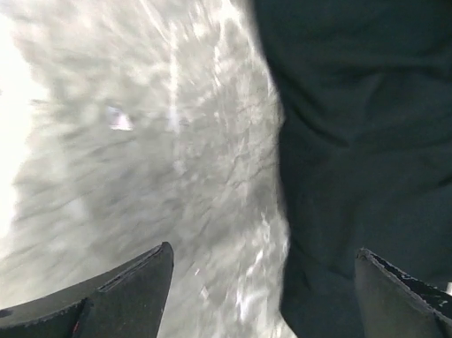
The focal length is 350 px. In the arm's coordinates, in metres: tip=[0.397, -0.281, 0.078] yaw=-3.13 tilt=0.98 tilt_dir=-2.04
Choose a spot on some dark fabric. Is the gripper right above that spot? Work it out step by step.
Dark fabric: pixel (420, 138)
Spot straight below the gripper: (206, 239)
Gap right in the picture: about 0.184 m
Gap up in the picture: about 0.074 m
Picture right, in the arm's axes = (cos(yaw), sin(yaw)) = (cos(-3.13), sin(-3.13)) = (-1.000, -0.012)
Picture up, in the arm's axes = (-sin(yaw), cos(yaw)) = (0.012, -1.000)
Move = gap right * picture right + gap up * picture up = 0.184 * (-1.000, -0.012) + 0.074 * (0.012, -1.000) = (-0.183, -0.076) m
Target = tip + move = (0.397, -0.281) + (-0.183, -0.076) = (0.214, -0.357) m
Distance to move = sqrt((-0.183)^2 + (-0.076)^2) = 0.198 m
Lined up (within 0.02 m)? 0.198 >= 0.02, so no
